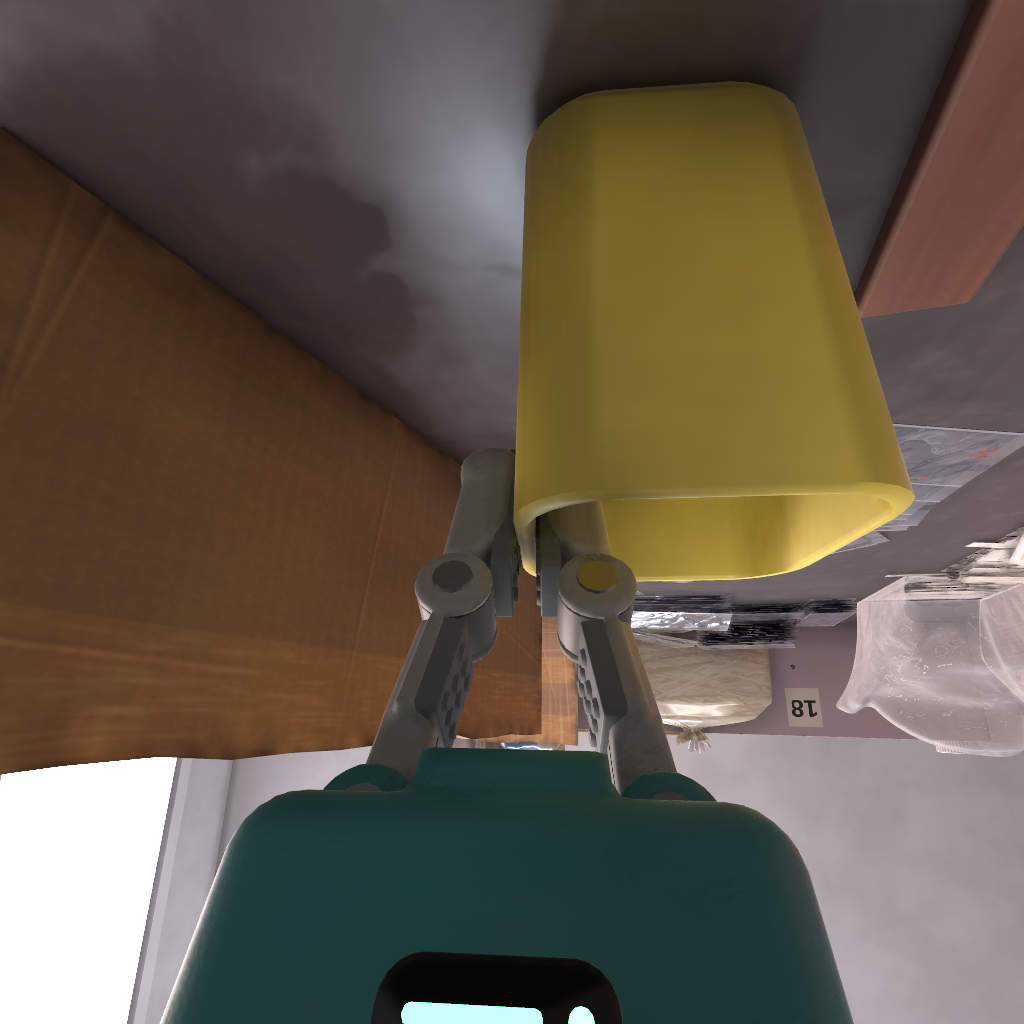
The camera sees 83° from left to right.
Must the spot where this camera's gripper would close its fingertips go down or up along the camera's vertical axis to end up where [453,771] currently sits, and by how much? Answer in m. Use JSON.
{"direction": "down", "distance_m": 0.029}

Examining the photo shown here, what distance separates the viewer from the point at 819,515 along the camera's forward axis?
0.371ft

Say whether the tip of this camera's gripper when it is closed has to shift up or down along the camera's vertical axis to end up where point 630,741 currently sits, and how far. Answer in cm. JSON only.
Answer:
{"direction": "down", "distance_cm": 3.1}

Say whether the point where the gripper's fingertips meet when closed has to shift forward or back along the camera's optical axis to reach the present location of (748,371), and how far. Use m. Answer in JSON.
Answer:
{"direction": "back", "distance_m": 0.033}

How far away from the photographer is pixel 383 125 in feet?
0.41

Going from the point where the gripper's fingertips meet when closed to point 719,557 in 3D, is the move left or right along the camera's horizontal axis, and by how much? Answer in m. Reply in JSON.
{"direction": "right", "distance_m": 0.045}

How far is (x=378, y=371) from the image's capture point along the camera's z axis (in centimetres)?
21.9

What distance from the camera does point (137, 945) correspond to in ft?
6.69

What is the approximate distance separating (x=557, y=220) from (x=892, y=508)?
0.239 ft

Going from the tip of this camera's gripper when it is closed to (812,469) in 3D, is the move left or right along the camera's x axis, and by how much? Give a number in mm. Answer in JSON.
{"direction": "right", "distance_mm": 38}

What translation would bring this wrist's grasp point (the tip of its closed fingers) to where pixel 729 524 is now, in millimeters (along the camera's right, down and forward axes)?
(49, 4, 19)

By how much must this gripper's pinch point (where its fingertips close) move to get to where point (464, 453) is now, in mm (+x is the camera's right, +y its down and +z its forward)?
(-27, -29, 168)

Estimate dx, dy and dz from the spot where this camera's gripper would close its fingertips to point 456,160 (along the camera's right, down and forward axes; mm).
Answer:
(-16, -80, 13)

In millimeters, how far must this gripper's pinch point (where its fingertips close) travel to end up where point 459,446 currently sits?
166

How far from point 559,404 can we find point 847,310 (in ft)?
0.16

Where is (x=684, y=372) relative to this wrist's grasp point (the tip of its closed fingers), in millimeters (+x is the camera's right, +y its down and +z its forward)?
(23, -20, -32)

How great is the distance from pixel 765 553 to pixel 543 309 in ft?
0.25

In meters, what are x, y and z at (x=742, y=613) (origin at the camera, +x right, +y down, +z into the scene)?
(0.269, 0.119, 0.675)

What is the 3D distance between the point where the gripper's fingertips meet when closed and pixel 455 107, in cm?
8.6

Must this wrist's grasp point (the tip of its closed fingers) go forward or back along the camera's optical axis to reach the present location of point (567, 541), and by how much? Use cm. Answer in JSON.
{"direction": "back", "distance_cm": 1.9}
